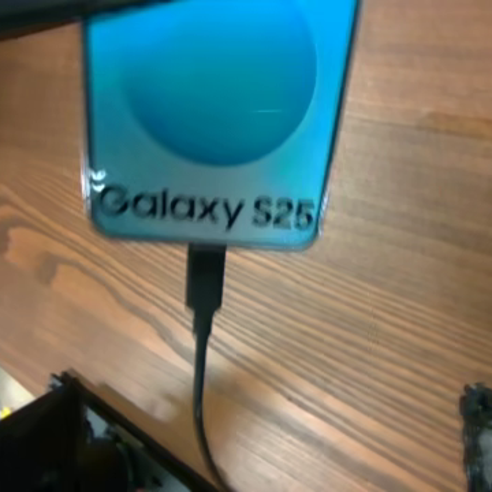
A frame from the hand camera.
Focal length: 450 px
What's the vertical misalignment between the gripper heading and the phone located at (x=217, y=73), seen in the wrist cam? 64 millimetres up
Is the phone located at (x=217, y=73) still farther away than 80 millimetres along the line the tool tip is pointing? no
Is the phone located at (x=217, y=73) to your left, gripper-wise? yes
